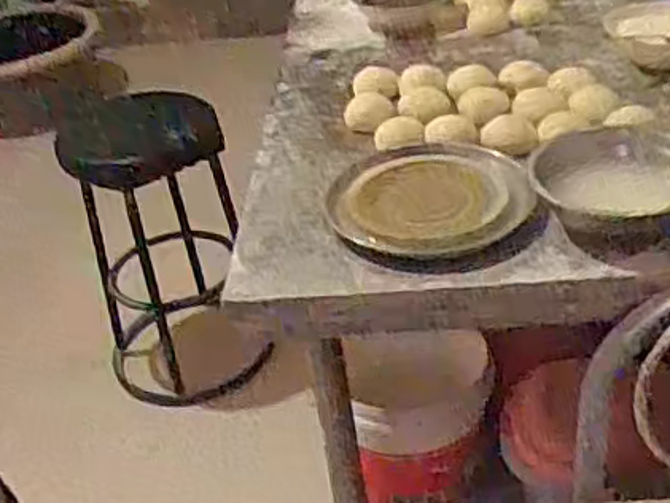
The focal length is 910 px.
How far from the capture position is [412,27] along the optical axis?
143.7 centimetres

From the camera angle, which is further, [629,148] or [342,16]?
[342,16]

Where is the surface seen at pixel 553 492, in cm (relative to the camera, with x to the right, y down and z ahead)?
(29.9, 33.1, 124.0)

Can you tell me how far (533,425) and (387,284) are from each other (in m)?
0.408

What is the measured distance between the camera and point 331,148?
1192mm

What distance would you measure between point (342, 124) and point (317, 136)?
43mm

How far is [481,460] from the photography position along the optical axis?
1.278 m

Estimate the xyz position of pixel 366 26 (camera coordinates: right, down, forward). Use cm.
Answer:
(5.2, -36.5, 146.9)

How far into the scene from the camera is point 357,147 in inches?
46.57

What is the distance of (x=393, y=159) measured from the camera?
1096 mm

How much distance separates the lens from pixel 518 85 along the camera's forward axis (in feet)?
4.013

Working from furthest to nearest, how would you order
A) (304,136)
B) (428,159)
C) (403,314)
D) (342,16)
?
(342,16), (304,136), (428,159), (403,314)

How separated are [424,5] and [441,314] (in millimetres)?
667

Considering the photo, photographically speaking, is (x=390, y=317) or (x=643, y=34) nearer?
(x=390, y=317)

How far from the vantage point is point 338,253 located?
3.211ft

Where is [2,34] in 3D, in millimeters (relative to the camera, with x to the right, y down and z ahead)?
(-960, -627, 2640)

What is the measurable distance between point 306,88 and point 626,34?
1.508ft

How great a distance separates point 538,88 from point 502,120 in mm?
79

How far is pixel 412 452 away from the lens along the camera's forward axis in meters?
1.312

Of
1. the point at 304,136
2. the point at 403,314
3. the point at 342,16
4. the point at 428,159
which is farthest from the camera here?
the point at 342,16

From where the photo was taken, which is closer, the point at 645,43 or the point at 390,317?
the point at 390,317

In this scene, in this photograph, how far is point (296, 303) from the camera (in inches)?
37.00

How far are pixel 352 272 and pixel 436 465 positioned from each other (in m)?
0.480
